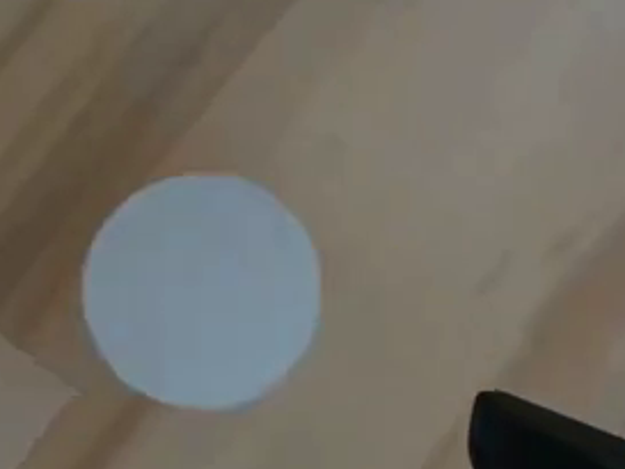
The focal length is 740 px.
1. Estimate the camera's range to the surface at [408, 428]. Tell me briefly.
Maybe 0.219 meters.
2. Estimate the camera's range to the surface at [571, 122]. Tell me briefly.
Maybe 0.224 meters.
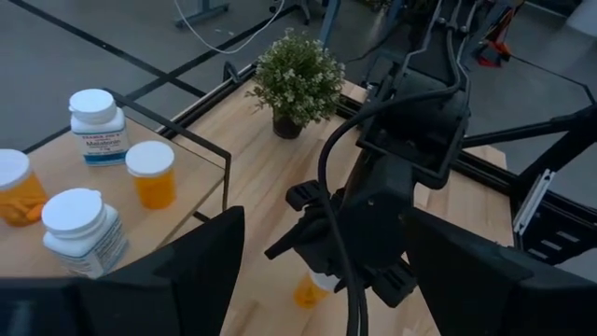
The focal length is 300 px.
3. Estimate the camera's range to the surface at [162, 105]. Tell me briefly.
Maybe 1.911 meters.
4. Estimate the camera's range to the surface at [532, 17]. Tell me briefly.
Maybe 5.100 meters.
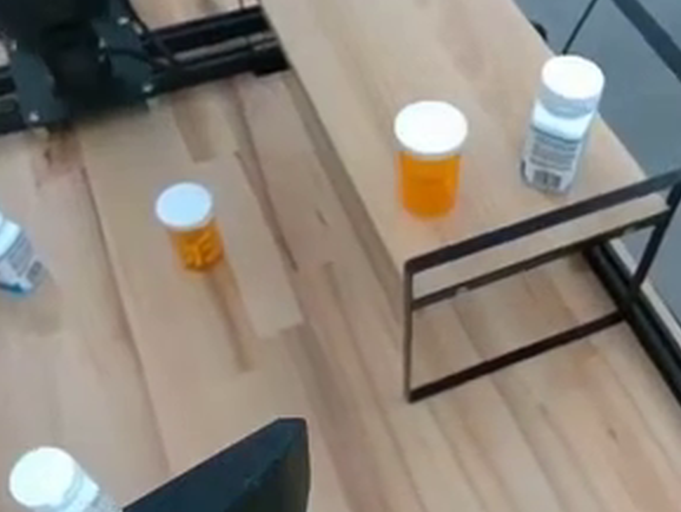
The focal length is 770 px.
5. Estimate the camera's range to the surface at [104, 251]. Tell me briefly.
Maybe 0.703 meters.
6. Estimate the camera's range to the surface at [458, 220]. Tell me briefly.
Maybe 0.518 meters.
